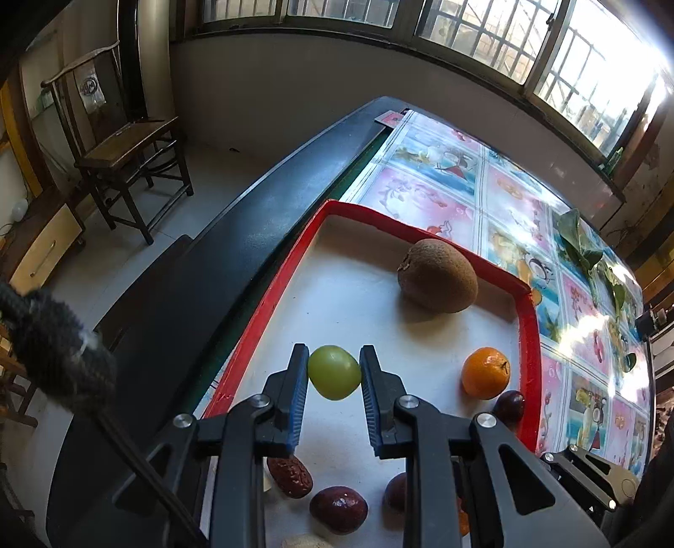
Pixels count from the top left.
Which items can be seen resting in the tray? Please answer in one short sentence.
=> The tray contains a fuzzy brown kiwi, an orange citrus fruit and several dark reddish fruits.
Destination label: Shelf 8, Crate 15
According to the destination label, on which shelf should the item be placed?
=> Shelf 8
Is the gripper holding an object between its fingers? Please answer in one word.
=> Yes
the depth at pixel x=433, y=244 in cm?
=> Around 16.5 cm
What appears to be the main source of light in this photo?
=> Bright daylight enters through the windows at the upper right.
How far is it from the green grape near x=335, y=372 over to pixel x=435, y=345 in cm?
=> Around 9.7 cm
